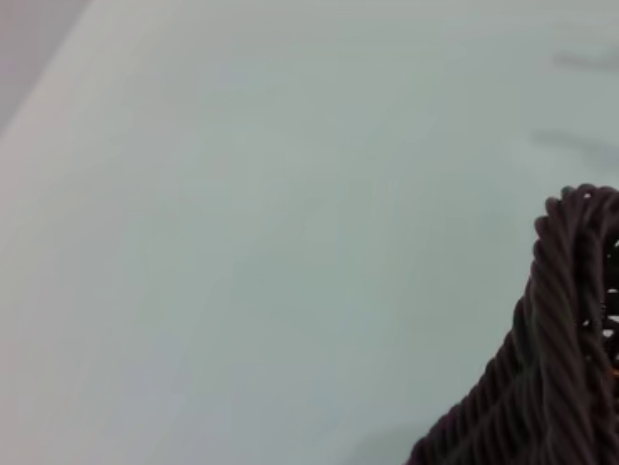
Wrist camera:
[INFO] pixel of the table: (243,206)
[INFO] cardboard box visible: No
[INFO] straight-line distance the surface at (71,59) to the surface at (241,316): 198 millimetres
